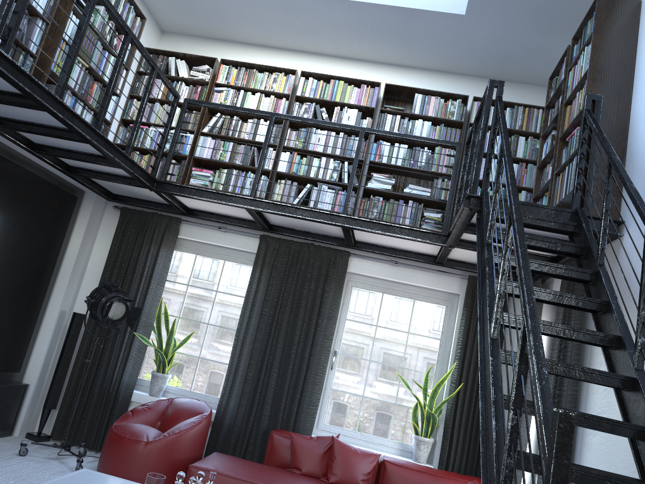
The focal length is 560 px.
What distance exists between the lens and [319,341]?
5386 millimetres

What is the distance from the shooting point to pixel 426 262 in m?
5.52

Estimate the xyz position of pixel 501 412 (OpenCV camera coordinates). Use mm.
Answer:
(628, 595, 1992)

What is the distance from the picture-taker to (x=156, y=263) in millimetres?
5779

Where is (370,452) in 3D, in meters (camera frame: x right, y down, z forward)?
(0.41, 1.78, 4.82)

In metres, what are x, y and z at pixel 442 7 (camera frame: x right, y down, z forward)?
(1.09, -2.12, 5.00)

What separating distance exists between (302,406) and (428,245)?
6.26ft

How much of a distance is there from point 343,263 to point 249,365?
133 centimetres

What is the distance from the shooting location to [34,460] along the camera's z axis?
473cm

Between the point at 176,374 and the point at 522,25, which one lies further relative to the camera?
the point at 176,374

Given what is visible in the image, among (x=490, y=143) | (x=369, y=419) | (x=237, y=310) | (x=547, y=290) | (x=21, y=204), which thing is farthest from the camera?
(x=237, y=310)

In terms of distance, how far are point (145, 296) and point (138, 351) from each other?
54cm

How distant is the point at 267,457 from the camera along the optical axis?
196 inches

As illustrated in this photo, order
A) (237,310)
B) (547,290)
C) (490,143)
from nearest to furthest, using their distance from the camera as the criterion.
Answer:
(547,290) < (490,143) < (237,310)

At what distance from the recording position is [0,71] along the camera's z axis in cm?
299

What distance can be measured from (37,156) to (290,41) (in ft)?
9.38

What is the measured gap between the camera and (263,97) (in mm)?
5860

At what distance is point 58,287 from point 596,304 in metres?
4.94

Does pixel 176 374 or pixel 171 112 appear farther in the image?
pixel 176 374

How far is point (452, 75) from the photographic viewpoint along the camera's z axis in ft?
19.6

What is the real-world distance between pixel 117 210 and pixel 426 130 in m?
3.38

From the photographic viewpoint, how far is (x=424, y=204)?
561cm

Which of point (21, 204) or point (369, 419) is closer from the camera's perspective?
point (21, 204)
